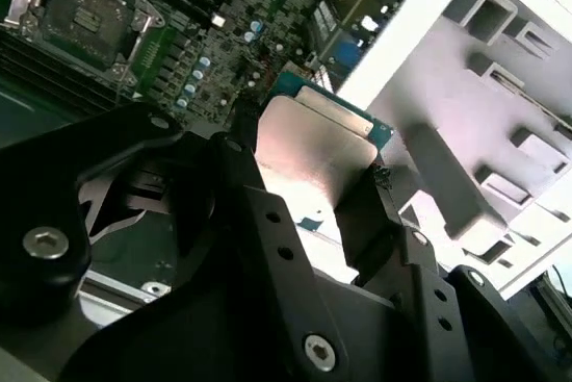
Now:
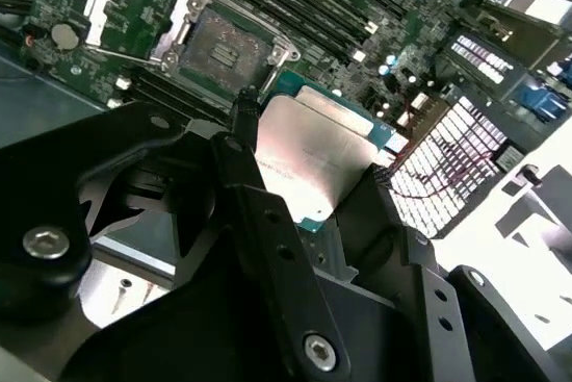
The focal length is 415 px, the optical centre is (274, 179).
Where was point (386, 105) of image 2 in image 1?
[256, 74]
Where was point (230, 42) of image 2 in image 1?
[90, 6]
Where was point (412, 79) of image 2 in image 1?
[279, 47]
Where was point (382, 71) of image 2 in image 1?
[248, 38]
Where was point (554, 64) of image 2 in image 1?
[368, 18]
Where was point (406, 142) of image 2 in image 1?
hidden
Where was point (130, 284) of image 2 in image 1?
hidden
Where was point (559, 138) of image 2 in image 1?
[350, 91]
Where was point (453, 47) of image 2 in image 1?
[315, 13]
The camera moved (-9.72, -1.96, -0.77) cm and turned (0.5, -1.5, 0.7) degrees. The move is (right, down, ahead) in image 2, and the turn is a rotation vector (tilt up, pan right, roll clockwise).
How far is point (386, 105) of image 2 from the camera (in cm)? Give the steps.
In image 1: (256, 74)
Lens distortion: small
Corrected for the turn = (256, 74) rotated by (-0.5, 1.5, -0.7) degrees = (266, 78)
Shift in x = 266 - 386 = -120 px
Pixels from centre = 266 - 274 = -8 px
Depth = (focal length × move right - pixels from centre × move ahead) / shift = (415 × (-9.72) - (-8) × (-0.77)) / (-120) = (-4033.8 - 6.16) / (-120) = -4039.96 / (-120) = 33.7 cm
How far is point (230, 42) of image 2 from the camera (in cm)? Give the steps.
In image 1: (90, 6)
Lens distortion: small
Corrected for the turn = (90, 6) rotated by (-0.5, 1.5, -0.7) degrees = (101, 14)
Shift in x = 101 - 230 = -129 px
Pixels from centre = 101 - 274 = -173 px
Depth = (focal length × move right - pixels from centre × move ahead) / shift = (415 × (-9.72) - (-173) × (-0.77)) / (-129) = (-4033.8 - 133.21) / (-129) = -4167.01 / (-129) = 32.3 cm
